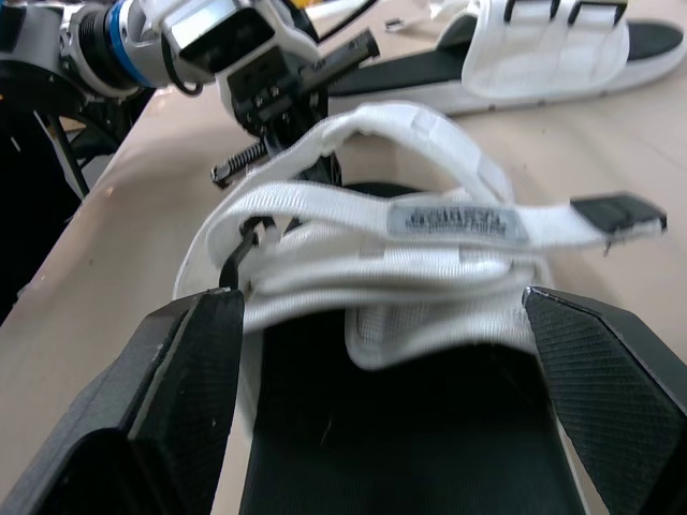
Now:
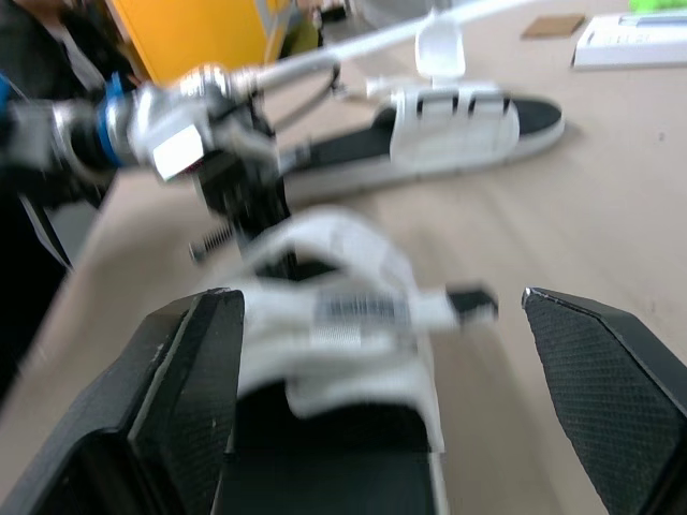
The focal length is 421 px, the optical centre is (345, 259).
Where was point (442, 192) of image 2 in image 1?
[523, 124]
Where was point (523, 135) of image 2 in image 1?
[631, 61]
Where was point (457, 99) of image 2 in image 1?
[557, 2]
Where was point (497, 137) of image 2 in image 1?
[599, 59]
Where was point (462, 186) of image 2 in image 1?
[548, 118]
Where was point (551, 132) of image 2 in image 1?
[667, 58]
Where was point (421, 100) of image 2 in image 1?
[510, 2]
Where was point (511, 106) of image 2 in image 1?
[624, 18]
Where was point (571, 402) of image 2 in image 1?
on the gripper
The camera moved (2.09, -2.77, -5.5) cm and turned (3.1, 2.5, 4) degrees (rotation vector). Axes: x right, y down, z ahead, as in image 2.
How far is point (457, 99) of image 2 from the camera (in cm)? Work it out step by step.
Same point in image 1: (557, 2)
Lens distortion: small
Corrected for the turn = (557, 2) rotated by (-3.1, -2.5, -4) degrees = (512, 24)
Disparity in y = 24 − 99 = -75 px
Pixels from centre = 24 − 259 = -235 px
Depth = (focal length × move down − pixels from centre × move ahead) / disparity = (421 × (-2.77) − (-235) × (-5.5)) / (-75) = (-1166.17 − 1292.5) / (-75) = -2458.67 / (-75) = 32.8 cm
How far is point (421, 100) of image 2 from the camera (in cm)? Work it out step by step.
Same point in image 1: (510, 2)
Lens distortion: small
Corrected for the turn = (510, 2) rotated by (-3.1, -2.5, -4) degrees = (468, 26)
Disparity in y = 26 − 100 = -74 px
Pixels from centre = 26 − 259 = -233 px
Depth = (focal length × move down − pixels from centre × move ahead) / disparity = (421 × (-2.77) − (-233) × (-5.5)) / (-74) = (-1166.17 − 1281.5) / (-74) = -2447.67 / (-74) = 33.1 cm
